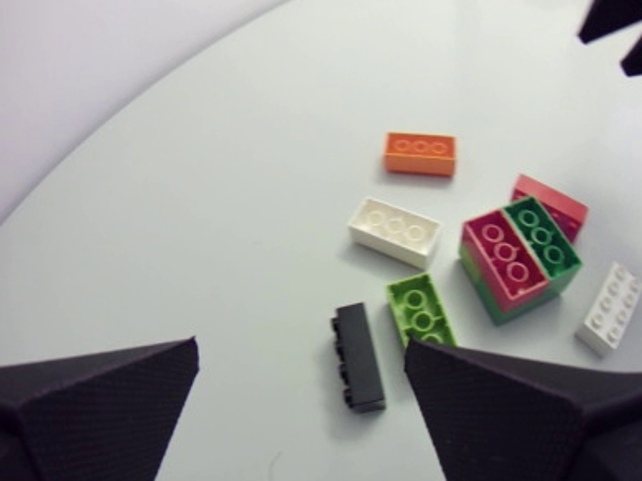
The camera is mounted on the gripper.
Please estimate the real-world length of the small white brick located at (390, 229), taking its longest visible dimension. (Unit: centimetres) Around 6.4 centimetres
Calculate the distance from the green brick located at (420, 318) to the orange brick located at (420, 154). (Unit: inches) Around 5.9 inches
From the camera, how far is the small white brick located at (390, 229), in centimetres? Around 27.1 centimetres
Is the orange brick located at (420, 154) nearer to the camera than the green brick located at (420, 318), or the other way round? The green brick
